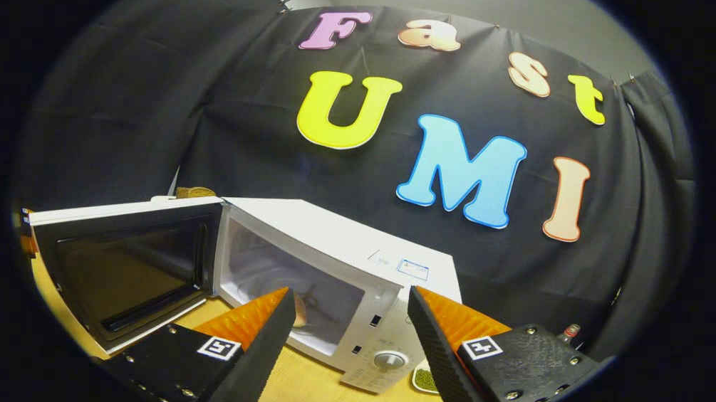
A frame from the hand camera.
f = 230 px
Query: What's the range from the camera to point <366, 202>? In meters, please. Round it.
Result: 0.66m, roughly.
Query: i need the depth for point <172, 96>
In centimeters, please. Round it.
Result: Around 73cm.
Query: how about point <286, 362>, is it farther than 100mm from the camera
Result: Yes
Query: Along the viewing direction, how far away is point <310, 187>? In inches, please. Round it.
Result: 28in.
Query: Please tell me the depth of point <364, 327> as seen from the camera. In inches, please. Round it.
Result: Depth: 9in.
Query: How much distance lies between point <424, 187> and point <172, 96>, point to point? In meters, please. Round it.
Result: About 1.25m.
